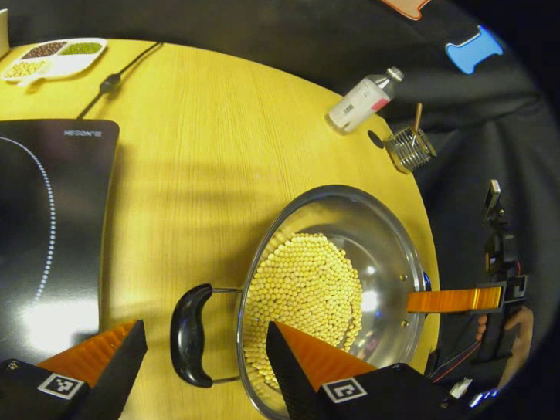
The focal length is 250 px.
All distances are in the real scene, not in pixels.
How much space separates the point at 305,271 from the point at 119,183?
21.1 cm

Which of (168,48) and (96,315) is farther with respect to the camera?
(168,48)

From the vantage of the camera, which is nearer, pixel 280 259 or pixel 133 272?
pixel 133 272

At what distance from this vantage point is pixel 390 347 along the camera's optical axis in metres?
0.246

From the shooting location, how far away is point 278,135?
34.1 centimetres

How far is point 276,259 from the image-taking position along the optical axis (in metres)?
0.239

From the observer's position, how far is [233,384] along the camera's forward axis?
17.1 cm

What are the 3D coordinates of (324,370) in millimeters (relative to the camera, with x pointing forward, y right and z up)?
(88, 27, -79)

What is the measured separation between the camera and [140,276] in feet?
0.560

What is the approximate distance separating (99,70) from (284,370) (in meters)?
0.419

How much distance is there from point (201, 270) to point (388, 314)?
0.242 m

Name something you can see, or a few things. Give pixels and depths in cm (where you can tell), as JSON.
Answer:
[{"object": "black induction cooktop", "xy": [0, 235], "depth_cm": 8.6}, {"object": "bottle", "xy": [363, 100], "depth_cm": 35.9}, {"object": "wooden table", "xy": [193, 174], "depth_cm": 23.9}, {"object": "wire strainer", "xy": [409, 147]}, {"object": "power cable", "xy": [117, 81]}, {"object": "steel pot", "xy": [387, 250], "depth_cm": 28.0}]

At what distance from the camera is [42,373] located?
1.44 inches

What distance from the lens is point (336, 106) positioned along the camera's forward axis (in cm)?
39.8

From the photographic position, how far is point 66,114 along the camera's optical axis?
17.7cm

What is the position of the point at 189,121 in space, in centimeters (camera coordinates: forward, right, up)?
(26.7, -10.2, 12.4)

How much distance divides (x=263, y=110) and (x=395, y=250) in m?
0.286

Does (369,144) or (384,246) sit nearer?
(384,246)
